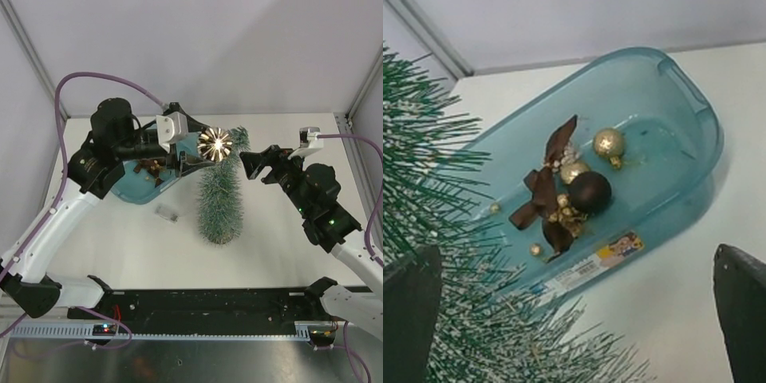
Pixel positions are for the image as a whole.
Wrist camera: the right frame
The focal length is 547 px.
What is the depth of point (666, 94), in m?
0.59
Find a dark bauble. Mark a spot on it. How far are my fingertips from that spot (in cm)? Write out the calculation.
Where the fingertips would meet: at (575, 258), depth ≈ 14.9 cm
Dark bauble: at (589, 191), depth ≈ 58.2 cm
Ahead = object depth - fingertip depth = 58.2 - 14.9 = 43.3 cm
Right of the fingertips ≈ 1.2 cm
Down from the fingertips ≈ -2.3 cm
Distance = sqrt(ahead^2 + right^2 + down^2) = sqrt(43.3^2 + 1.2^2 + (-2.3)^2) = 43.4 cm
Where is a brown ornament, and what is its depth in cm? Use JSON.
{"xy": [546, 194], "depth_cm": 62.0}
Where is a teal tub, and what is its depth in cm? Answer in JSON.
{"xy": [692, 117], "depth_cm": 52.1}
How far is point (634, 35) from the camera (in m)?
0.75
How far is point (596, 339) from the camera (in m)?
0.51
